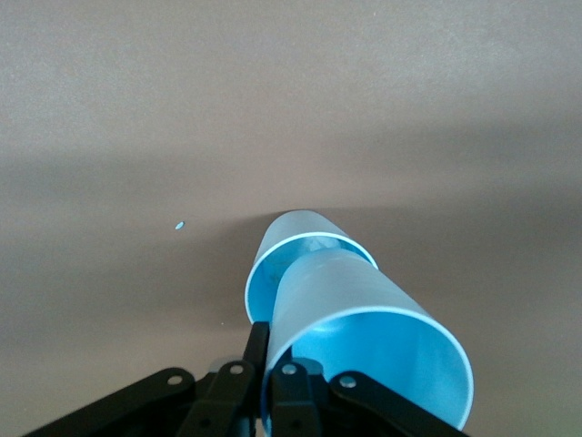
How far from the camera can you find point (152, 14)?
0.713 ft

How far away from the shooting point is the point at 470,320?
0.994 feet

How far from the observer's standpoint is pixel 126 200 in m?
0.25

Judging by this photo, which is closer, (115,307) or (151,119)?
(151,119)

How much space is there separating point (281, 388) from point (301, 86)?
193 millimetres

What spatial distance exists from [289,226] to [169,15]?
152mm

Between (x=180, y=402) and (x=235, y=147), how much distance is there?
0.574ft

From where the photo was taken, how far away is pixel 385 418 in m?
0.09

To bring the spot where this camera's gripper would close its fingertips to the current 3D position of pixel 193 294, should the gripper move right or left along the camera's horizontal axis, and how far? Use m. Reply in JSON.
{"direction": "left", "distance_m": 0.069}

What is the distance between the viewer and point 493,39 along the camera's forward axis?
0.24 metres

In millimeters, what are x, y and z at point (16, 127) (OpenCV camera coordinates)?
(-183, -63, 231)

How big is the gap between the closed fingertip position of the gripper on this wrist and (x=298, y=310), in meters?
0.05

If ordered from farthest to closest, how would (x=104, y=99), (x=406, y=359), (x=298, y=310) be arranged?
(x=104, y=99), (x=406, y=359), (x=298, y=310)

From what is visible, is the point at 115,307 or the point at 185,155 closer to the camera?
the point at 185,155

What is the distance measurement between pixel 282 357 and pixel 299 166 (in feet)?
0.51

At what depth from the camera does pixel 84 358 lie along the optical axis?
0.944ft

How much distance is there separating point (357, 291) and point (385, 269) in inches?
6.42

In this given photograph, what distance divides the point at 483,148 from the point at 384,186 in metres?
0.08

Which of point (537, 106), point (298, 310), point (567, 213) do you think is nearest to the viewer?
point (298, 310)

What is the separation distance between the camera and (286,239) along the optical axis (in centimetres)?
18.9

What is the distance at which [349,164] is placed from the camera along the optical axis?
0.26m

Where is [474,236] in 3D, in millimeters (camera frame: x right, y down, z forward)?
(144, 11, 279)

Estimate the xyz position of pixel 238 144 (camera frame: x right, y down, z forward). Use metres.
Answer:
(-0.038, -0.054, 0.245)

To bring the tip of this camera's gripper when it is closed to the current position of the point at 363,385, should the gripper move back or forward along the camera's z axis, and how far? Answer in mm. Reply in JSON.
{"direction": "back", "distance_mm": 56}

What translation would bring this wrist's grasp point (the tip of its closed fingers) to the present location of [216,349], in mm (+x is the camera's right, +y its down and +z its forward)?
(-54, 44, 130)

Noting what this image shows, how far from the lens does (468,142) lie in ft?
0.84

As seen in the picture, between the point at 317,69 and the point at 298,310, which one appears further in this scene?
the point at 317,69
